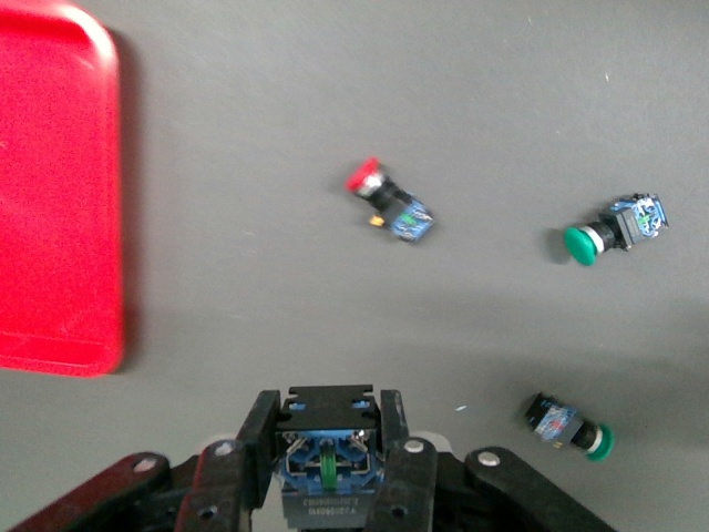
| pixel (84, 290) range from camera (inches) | 16.7 |
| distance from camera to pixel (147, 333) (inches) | 17.2 |
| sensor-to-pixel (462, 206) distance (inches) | 15.7 |
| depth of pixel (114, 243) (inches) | 15.4 |
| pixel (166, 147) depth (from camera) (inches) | 15.4 |
